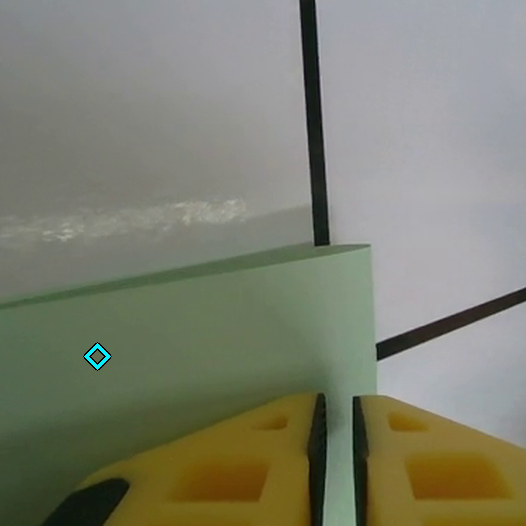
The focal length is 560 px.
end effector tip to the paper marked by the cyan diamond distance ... 4.1 centimeters.
